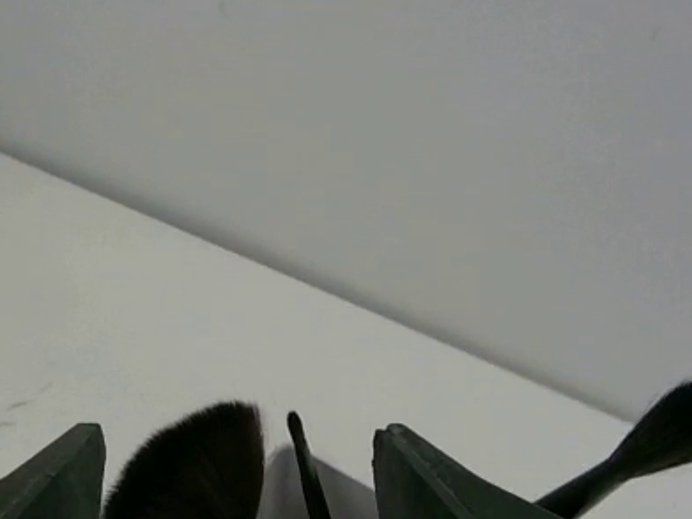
1. If a laser pointer's dot moved from the thin stick @ (314, 514) to the round brush @ (673, 426) on a screen displaying this picture, would it travel right or left?
Right
2. Suppose the image were accidentally flipped top-to-bottom. On which side of centre would the fan brush @ (186, 505) then be, right or left?
Left
3. The gripper is over the thin stick @ (314, 514) and must go to the round brush @ (673, 426). Which way across the image should it move, left or right?
Right
4. Pushing a blind up over this picture from the bottom, which disappears first: the round brush @ (673, 426) or the fan brush @ (186, 505)?
The fan brush
